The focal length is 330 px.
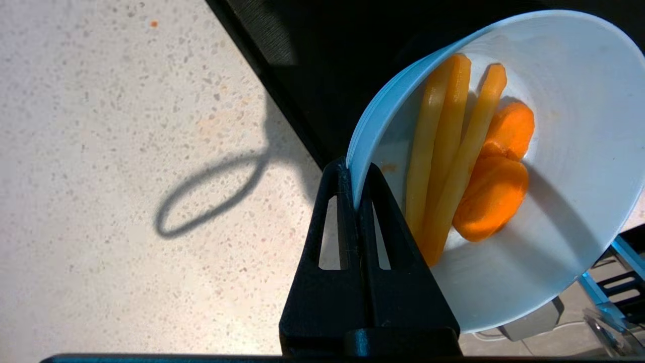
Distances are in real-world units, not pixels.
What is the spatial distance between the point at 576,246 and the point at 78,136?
0.320 m

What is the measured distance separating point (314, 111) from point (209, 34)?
78mm

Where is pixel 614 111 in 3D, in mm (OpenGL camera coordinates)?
(118, 31, -132)

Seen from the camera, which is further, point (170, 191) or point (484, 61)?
point (170, 191)

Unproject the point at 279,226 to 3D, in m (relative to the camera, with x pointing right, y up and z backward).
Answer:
(-0.032, -0.029, -0.241)

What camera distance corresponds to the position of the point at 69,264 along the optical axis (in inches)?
11.71

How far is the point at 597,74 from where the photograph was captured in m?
0.125

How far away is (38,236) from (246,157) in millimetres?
221

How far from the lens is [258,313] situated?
28.3 cm

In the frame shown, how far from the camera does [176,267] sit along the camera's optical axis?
276 millimetres

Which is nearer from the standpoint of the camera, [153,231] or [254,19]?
[254,19]

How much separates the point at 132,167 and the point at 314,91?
6.02 inches

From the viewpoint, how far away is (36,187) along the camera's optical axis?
265 mm

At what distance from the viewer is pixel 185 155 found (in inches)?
9.07

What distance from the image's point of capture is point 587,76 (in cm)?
12.8

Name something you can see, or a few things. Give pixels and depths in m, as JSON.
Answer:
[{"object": "scraps", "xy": [468, 167], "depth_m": 0.144}, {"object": "dish", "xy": [574, 167], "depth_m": 0.156}]

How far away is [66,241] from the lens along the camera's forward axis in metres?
0.285

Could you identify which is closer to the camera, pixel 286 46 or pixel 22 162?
pixel 286 46
